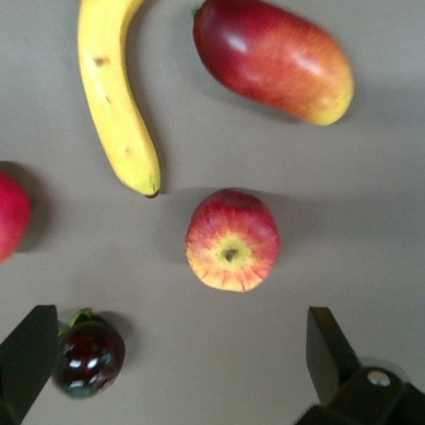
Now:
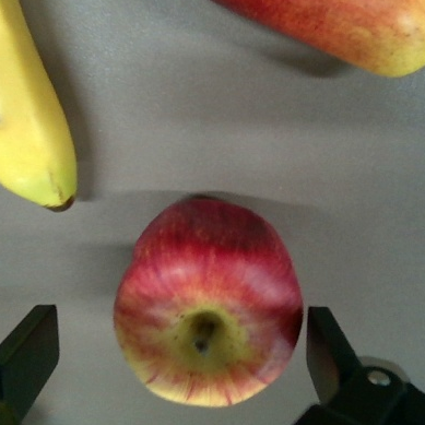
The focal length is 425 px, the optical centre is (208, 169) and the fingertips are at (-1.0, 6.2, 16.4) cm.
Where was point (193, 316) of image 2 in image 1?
[225, 243]
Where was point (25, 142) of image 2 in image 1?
[139, 161]
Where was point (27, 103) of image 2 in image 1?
[140, 141]
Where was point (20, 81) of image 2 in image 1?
[137, 131]
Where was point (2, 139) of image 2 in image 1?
[128, 160]
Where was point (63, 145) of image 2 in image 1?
[156, 163]
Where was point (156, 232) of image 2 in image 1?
[206, 204]
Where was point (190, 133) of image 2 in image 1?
[220, 155]
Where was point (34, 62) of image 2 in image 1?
[142, 122]
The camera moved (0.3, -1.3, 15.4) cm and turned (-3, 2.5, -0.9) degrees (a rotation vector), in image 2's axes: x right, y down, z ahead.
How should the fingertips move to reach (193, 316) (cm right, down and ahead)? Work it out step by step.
Same point in image 1: (225, 243)
Lens distortion: small
Corrected for the turn = (225, 243) rotated by (3, -2.5, 0.9) degrees = (205, 220)
Disparity in y = 220 - 316 = -96 px
Pixels from centre = 220 - 169 = 51 px
Depth = (focal length * move down - pixels from centre * move ahead) / disparity = (425 * (-1.3) - 51 * 15.4) / (-96) = (-552.5 - 785.4) / (-96) = -1337.9 / (-96) = 13.9 cm
Right of the camera = (x - centre x) * depth / focal length = (193 - 208) * 13.9 / 425 = -0.5 cm
Down from the camera = (y - centre y) * depth / focal length = (316 - 169) * 13.9 / 425 = 4.8 cm
Offset = (right, down, depth) - fingertips = (-0.5, 4.8, 13.9) - (-1.0, 6.2, 16.4) = (0.5, -1.4, -2.5) cm
Would the fingertips close on that exact spot? maybe
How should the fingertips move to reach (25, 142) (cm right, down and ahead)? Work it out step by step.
Same point in image 1: (139, 161)
Lens distortion: small
Corrected for the turn = (139, 161) rotated by (3, -2.5, 0.9) degrees = (120, 137)
Disparity in x = 120 - 25 = 95 px
Pixels from centre = 120 - 208 = -88 px
Depth = (focal length * move right - pixels from centre * move ahead) / disparity = (425 * 0.3 - (-88) * 15.4) / 95 = (127.5 - (-1355.2)) / 95 = 1482.7 / 95 = 15.6 cm
Right of the camera = (x - centre x) * depth / focal length = (25 - 208) * 15.6 / 425 = -6.7 cm
Down from the camera = (y - centre y) * depth / focal length = (142 - 169) * 15.6 / 425 = -1.0 cm
Offset = (right, down, depth) - fingertips = (-6.7, -1.0, 15.6) - (-1.0, 6.2, 16.4) = (-5.7, -7.2, -0.8) cm
Would the fingertips close on that exact spot? no
